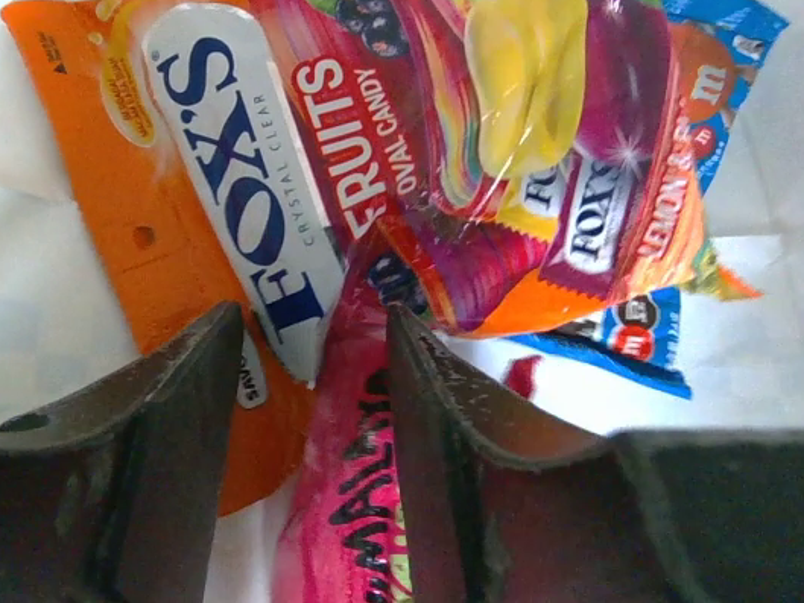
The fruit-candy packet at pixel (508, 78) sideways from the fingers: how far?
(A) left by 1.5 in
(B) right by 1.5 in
(B) right by 1.5 in
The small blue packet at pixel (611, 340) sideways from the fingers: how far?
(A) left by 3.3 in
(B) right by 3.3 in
(B) right by 3.3 in
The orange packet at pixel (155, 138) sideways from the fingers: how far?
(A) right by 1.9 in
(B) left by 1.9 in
(B) left by 1.9 in
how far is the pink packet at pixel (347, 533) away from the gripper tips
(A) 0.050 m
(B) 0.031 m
(A) 0.050 m
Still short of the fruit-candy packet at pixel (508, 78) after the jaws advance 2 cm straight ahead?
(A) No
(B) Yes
(B) Yes
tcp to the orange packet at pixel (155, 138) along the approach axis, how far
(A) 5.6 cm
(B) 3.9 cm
(B) 3.9 cm
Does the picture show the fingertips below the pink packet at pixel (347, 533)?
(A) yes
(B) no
(B) no
